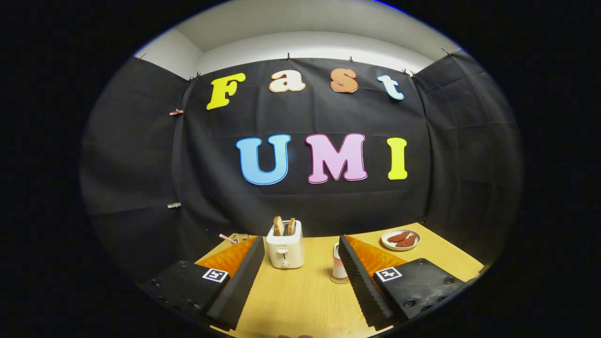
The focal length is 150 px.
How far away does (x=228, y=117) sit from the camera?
0.823 metres

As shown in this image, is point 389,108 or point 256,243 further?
point 389,108

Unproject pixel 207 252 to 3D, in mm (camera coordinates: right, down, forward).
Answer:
(-682, 615, 775)

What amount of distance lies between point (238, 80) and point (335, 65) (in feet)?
2.417

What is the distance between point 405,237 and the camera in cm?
58.7

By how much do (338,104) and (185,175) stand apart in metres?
1.131

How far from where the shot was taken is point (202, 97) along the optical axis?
0.801 meters

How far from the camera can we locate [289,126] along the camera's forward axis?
844 millimetres

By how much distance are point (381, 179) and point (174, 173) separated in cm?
133.4

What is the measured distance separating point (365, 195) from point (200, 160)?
104.1cm

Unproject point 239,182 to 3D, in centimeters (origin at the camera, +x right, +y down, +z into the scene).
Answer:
(-37.7, 5.1, 82.0)

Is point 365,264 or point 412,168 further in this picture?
point 412,168

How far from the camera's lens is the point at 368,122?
87.6 centimetres

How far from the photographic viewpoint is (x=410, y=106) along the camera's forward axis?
0.913 meters

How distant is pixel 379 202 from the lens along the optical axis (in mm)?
880

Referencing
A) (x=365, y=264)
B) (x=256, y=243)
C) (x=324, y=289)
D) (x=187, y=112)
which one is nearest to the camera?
(x=365, y=264)

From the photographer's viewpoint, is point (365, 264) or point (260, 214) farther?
point (260, 214)

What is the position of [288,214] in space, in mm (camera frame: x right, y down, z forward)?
(-98, 256, 837)

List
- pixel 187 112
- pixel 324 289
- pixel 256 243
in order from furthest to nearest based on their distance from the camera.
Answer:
pixel 187 112 → pixel 324 289 → pixel 256 243

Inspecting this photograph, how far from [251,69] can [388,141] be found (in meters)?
1.162

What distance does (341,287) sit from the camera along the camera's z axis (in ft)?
1.120

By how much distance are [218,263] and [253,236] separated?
84.2cm

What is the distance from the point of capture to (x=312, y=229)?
84.7 cm
